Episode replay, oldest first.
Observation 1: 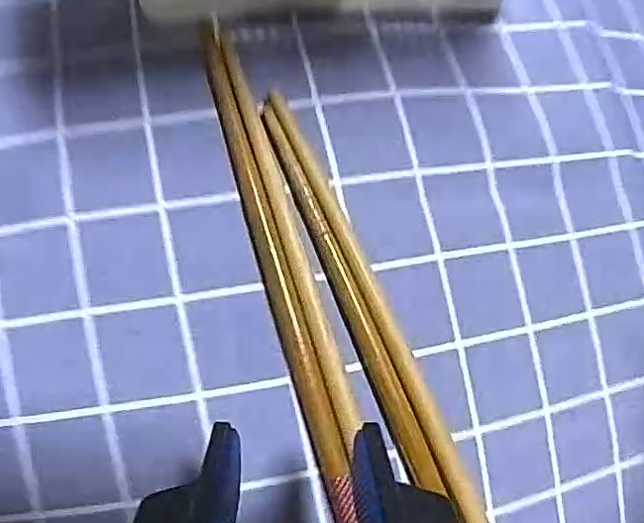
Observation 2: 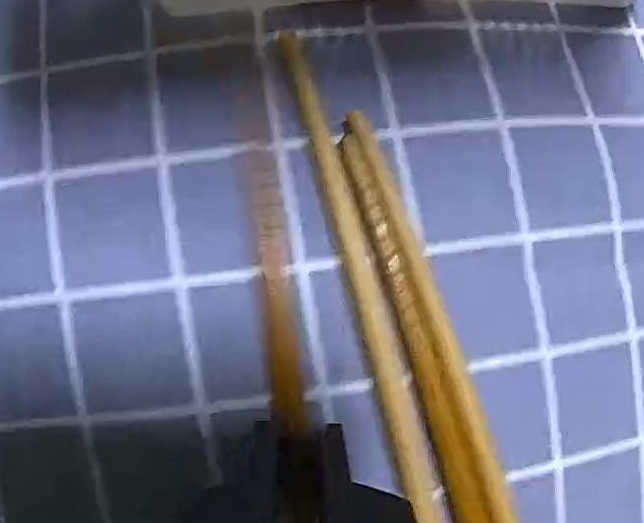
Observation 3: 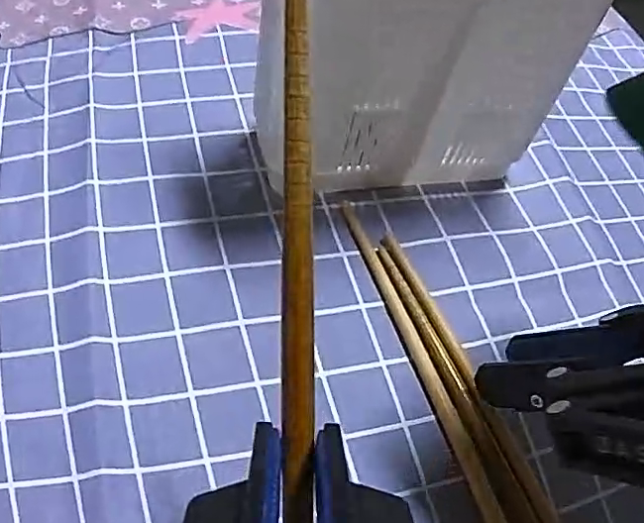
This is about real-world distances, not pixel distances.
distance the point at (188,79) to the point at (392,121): 13 centimeters
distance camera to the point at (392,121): 26 centimeters
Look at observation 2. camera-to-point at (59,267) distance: 13 centimeters
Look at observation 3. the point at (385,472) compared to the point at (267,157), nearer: the point at (385,472)
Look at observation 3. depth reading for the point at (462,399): 25 centimeters
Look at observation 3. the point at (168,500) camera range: 21 centimeters
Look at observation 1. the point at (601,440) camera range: 20 centimeters
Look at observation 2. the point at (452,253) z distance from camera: 14 centimeters
